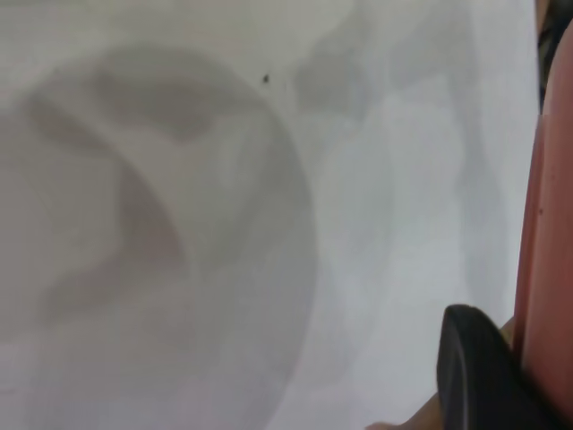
closer to camera: the spot at pixel column 392, row 219 or the spot at pixel column 251, row 143?
Answer: The spot at pixel column 251, row 143.
How much distance separates the camera from the spot at pixel column 512, row 55?
Answer: About 60.8 cm.
How far is the spot at pixel column 521, row 19 from me, looking through this camera?
Answer: About 63.2 cm.
Verify: the spot at pixel column 368, row 255 has smaller depth from the camera than the spot at pixel column 213, row 232. Answer yes or no.
Answer: No.
Give me the range from the camera to the spot at pixel column 72, row 220.
Answer: About 21.7 cm.
